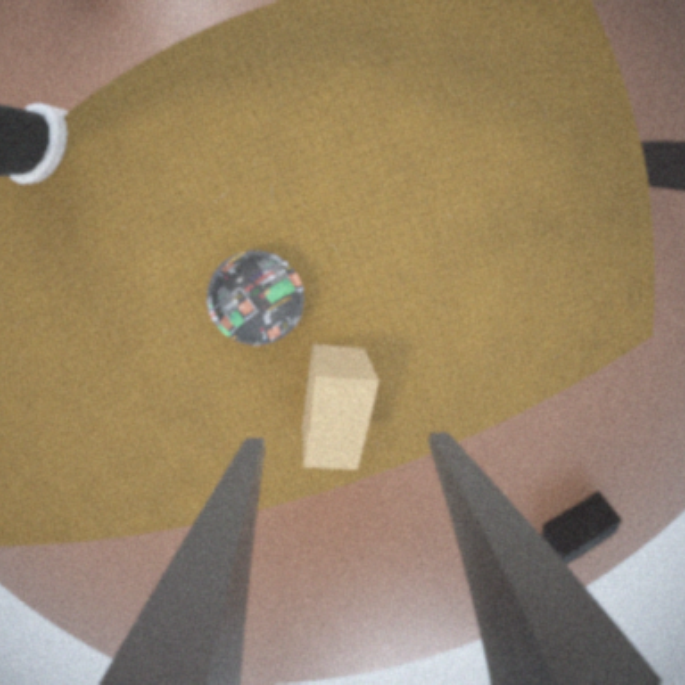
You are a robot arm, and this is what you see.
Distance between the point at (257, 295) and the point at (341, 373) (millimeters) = 115
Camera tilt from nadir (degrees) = 24
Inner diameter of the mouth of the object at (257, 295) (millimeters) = 85
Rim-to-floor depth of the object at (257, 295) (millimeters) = 21
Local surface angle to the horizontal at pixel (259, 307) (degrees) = 1
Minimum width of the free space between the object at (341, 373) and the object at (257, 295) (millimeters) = 33
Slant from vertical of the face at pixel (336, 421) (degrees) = 90
